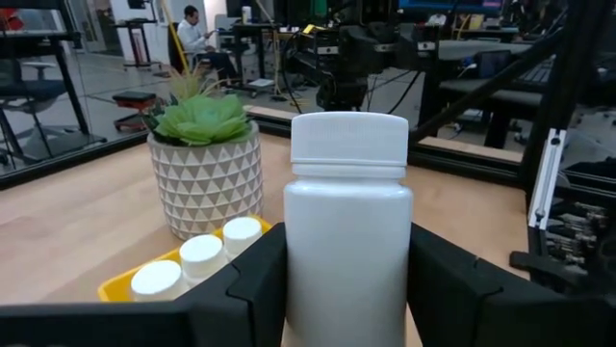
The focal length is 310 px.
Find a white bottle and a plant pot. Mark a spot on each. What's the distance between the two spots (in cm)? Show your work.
White bottle: pixel (347, 199), depth ~ 7.9 cm
Plant pot: pixel (208, 176), depth ~ 34.2 cm
Gap across the image ~ 12.2 cm
Depth gap = 34.2 - 7.9 = 26.3 cm
Total distance = sqrt(gap across the image**2 + depth gap**2) = sqrt(12.2**2 + 26.3**2) = 29.0 cm
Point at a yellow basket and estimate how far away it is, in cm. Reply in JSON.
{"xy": [114, 289], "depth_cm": 24.7}
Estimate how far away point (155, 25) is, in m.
4.461
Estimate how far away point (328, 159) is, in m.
0.082
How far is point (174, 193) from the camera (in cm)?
35.3
